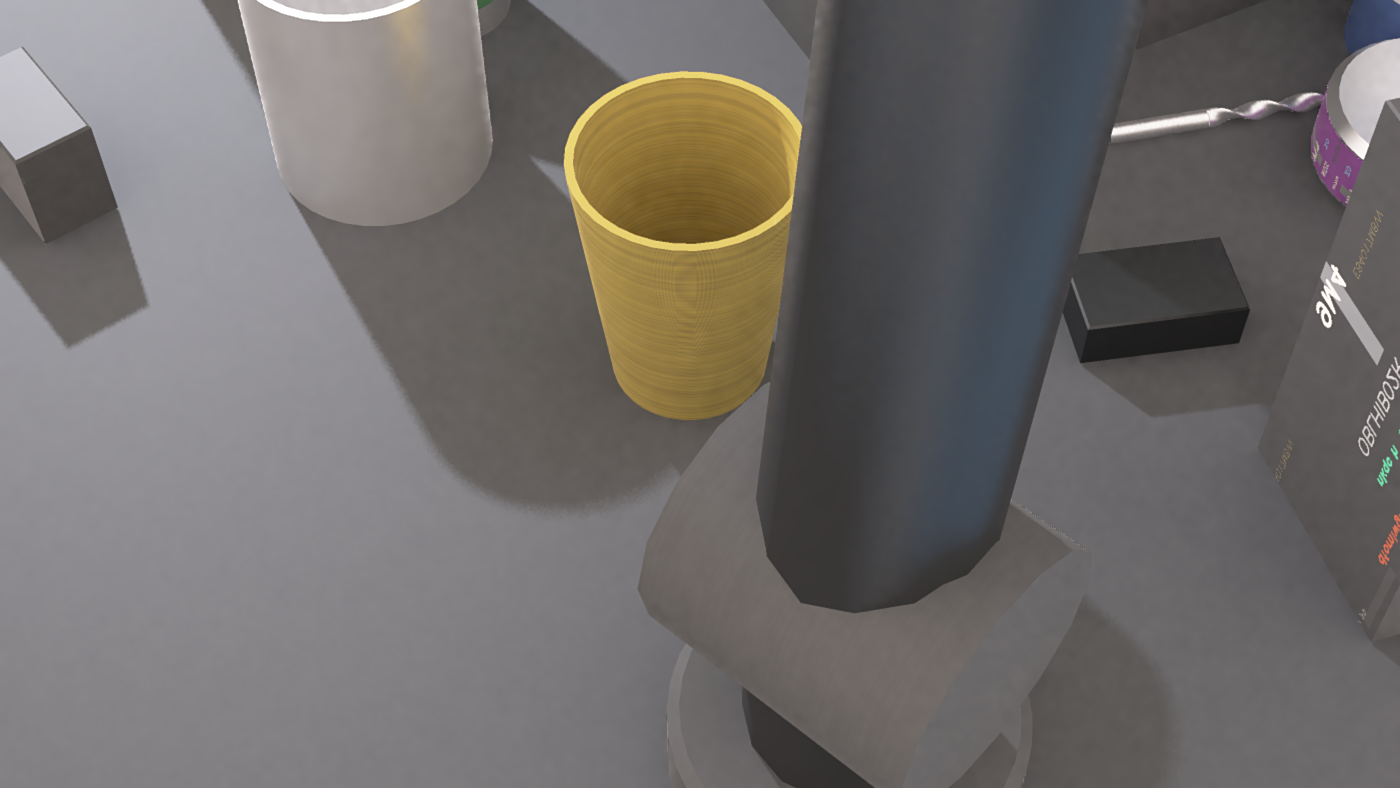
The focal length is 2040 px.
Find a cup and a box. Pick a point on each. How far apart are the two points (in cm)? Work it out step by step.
Cup: at (685, 191), depth ≈ 73.8 cm
Box: at (1154, 300), depth ≈ 75.3 cm
Difference across the image ≈ 17.8 cm
Depth difference = 75.3 - 73.8 = 1.5 cm
Straight-line distance = √(difference across the image² + depth difference²) = √(17.8² + 1.5²) = 17.9 cm
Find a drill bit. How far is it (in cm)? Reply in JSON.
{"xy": [1209, 117], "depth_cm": 83.1}
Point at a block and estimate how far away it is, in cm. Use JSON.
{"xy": [47, 152], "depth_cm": 76.8}
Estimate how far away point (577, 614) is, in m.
0.696
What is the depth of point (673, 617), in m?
0.572
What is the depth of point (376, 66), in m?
0.738
